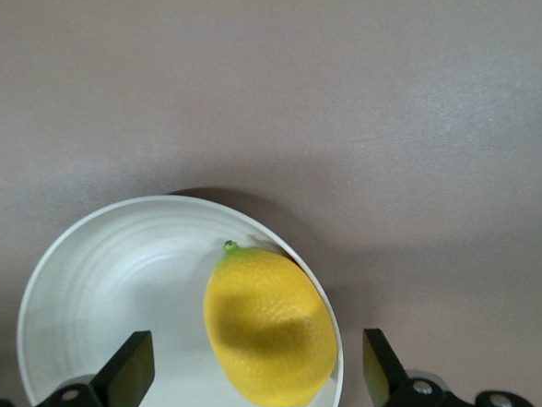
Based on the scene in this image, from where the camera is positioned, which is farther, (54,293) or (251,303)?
(54,293)

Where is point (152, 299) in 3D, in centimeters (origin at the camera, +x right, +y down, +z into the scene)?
(-7.3, 6.0, 22.3)

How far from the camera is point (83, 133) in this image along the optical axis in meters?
0.227

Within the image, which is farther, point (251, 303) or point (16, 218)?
point (16, 218)

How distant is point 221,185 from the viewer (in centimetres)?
22.0

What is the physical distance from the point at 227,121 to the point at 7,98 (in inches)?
5.66

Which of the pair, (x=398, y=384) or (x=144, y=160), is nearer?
(x=398, y=384)

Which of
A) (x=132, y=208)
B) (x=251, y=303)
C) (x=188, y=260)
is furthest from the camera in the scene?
(x=188, y=260)

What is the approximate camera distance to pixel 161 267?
219 mm

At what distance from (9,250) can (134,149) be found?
115 mm

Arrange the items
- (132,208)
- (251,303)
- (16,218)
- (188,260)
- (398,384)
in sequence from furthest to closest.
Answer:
(16,218) > (188,260) > (132,208) > (251,303) > (398,384)

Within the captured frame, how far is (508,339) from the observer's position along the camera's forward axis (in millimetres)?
210

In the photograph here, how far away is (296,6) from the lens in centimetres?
20.2

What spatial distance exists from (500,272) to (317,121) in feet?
0.463

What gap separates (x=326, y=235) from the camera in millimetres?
217

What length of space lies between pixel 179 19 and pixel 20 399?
279 millimetres

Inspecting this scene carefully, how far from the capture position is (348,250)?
216 mm

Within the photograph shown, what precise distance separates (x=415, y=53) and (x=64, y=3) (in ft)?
0.691

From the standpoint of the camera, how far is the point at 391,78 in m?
0.200

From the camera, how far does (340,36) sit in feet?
0.659

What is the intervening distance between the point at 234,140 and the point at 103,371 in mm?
139

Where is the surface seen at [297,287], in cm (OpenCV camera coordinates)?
(1.2, 3.9, 16.7)

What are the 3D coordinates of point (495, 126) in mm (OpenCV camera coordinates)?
(127, -43, 196)
